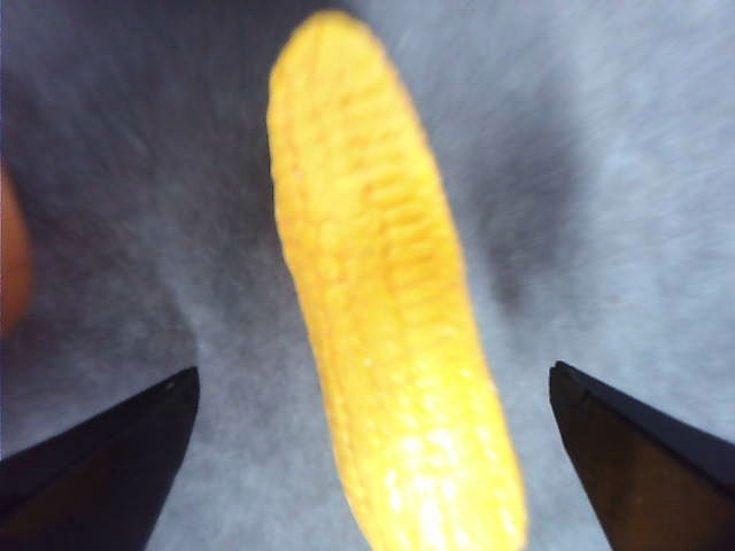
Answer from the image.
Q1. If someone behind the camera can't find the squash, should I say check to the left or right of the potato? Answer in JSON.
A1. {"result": "right"}

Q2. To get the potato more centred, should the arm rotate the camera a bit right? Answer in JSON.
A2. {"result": "no"}

